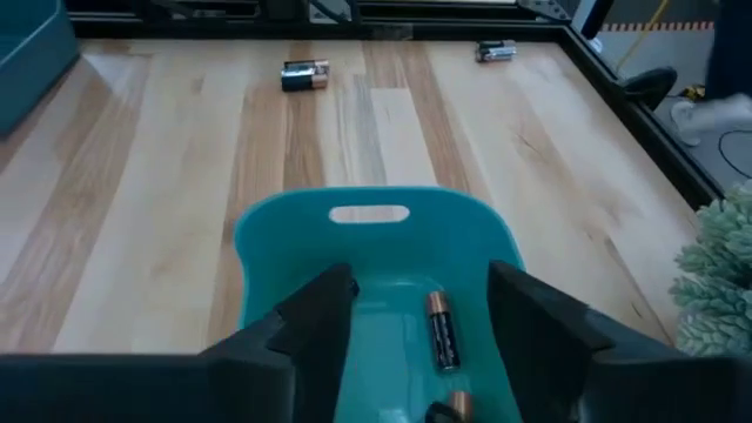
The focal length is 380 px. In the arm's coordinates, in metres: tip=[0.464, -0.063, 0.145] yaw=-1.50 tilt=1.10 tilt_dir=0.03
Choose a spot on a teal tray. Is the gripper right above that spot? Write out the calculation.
Teal tray: pixel (421, 254)
Where the gripper would land: (378, 417)
Offset right in the picture ≈ 0.024 m
Offset up in the picture ≈ 0.089 m
Picture right, in the arm's axes = (cos(yaw), sin(yaw)) = (cos(-1.50), sin(-1.50)) = (0.071, -0.997)
Picture up, in the arm's axes = (-sin(yaw), cos(yaw)) = (0.997, 0.071)
Move = offset right × picture right + offset up × picture up = 0.024 × (0.071, -0.997) + 0.089 × (0.997, 0.071) = (0.090, -0.018) m
New position = tip + move = (0.464, -0.063) + (0.090, -0.018) = (0.554, -0.081) m
Length of the move = √(0.090² + (-0.018)²) = 0.092 m
Lined up (within 0.02 m)? 0.092 ≥ 0.02, so no
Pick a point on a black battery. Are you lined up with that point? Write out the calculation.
Black battery: pixel (303, 74)
Where the gripper would land: (378, 417)
Offset right in the picture ≈ -0.083 m
Offset up in the picture ≈ 0.315 m
Picture right, in the arm's axes = (cos(yaw), sin(yaw)) = (cos(-1.50), sin(-1.50)) = (0.071, -0.997)
Picture up, in the arm's axes = (-sin(yaw), cos(yaw)) = (0.997, 0.071)
Move = offset right × picture right + offset up × picture up = -0.083 × (0.071, -0.997) + 0.315 × (0.997, 0.071) = (0.308, 0.105) m
New position = tip + move = (0.464, -0.063) + (0.308, 0.105) = (0.772, 0.042) m
Length of the move = √(0.308² + 0.105²) = 0.325 m
Lined up (within 0.02 m)? 0.325 ≥ 0.02, so no
